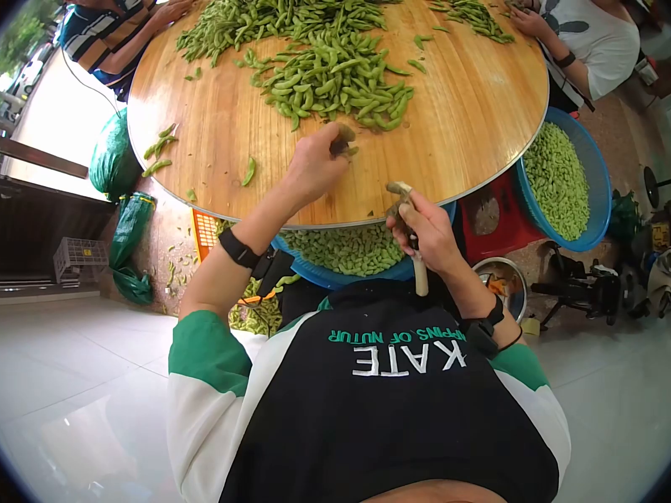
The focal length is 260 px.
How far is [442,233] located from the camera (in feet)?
0.97

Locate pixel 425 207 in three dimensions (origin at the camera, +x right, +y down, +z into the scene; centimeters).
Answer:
(11.4, -5.4, 30.9)

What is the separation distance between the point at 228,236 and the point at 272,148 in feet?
0.58

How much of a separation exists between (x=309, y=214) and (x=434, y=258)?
197 millimetres

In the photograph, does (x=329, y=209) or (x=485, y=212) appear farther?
(x=485, y=212)

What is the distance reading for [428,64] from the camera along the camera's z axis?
378 millimetres

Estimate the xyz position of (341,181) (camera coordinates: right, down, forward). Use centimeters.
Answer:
(1.0, -10.7, 38.5)

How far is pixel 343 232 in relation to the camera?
589 millimetres

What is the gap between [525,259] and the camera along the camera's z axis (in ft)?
3.53

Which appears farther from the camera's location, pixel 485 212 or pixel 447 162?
pixel 485 212

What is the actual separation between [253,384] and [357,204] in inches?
11.22

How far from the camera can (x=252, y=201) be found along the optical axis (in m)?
0.40

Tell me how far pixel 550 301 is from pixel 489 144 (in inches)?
49.88

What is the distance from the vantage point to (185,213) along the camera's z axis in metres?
1.26

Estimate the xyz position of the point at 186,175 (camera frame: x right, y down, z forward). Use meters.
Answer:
(-0.282, -0.141, 0.413)

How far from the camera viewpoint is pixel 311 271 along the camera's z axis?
52.9cm

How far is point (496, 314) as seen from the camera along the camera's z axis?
1.051ft

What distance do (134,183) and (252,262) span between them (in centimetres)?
163.6

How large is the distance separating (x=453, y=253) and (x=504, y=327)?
0.518 feet

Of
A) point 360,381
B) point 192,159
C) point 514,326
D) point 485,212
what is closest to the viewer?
point 360,381

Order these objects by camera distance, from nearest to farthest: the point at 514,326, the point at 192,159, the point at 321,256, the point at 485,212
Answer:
the point at 514,326 < the point at 192,159 < the point at 321,256 < the point at 485,212

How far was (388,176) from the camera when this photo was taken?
380 mm
